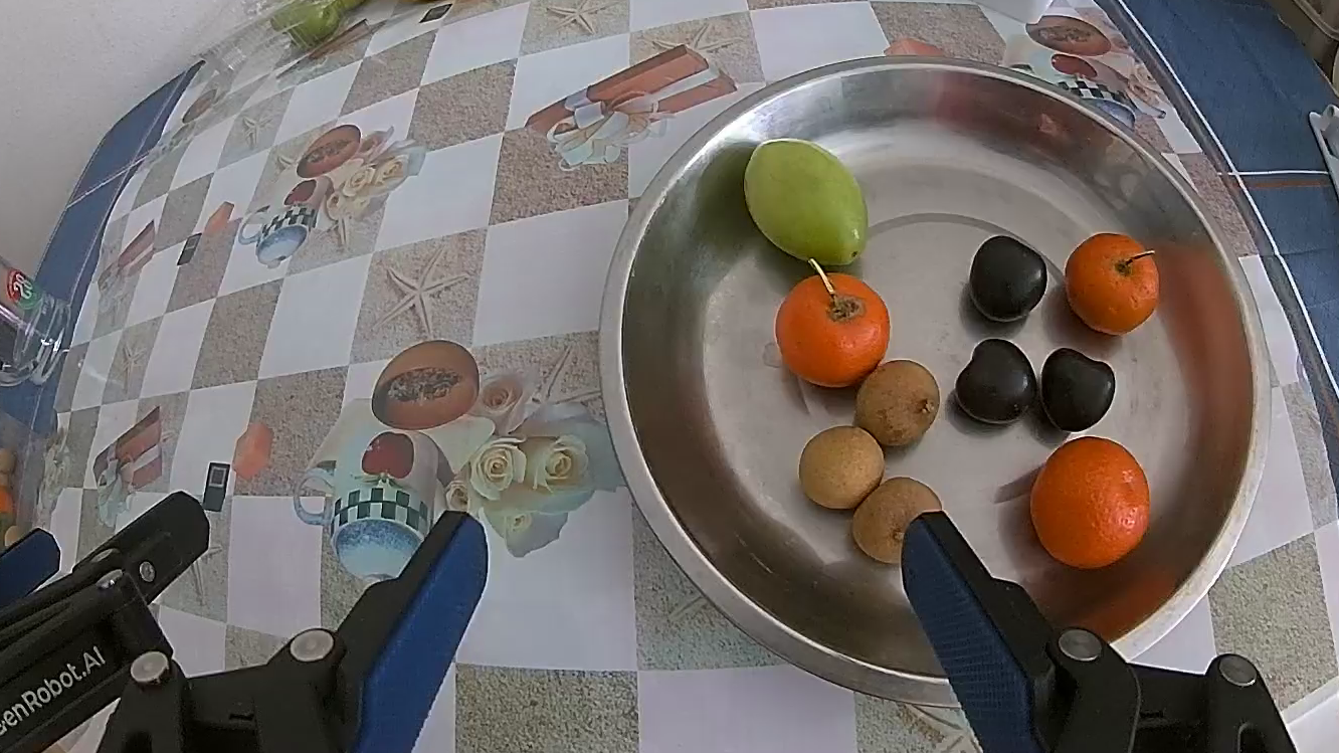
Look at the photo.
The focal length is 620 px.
<question>I'd like to know the width of the green mango at pixel (806,201).</question>
<answer>1.7 in</answer>
<question>Please compare the green mango at pixel (806,201) and the round steel tray and say which is nearer to the camera.</question>
<answer>the green mango</answer>
